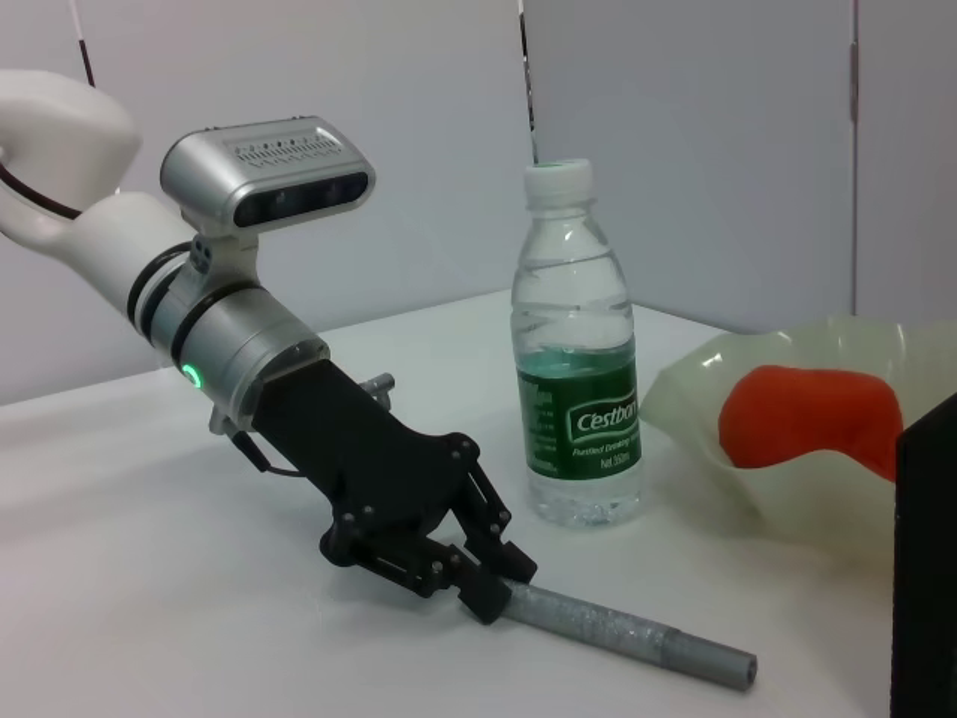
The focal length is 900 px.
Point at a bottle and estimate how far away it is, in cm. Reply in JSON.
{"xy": [573, 328], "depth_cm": 41.9}
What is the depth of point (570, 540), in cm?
44.3
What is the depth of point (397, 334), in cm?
85.0
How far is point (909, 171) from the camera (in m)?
0.560
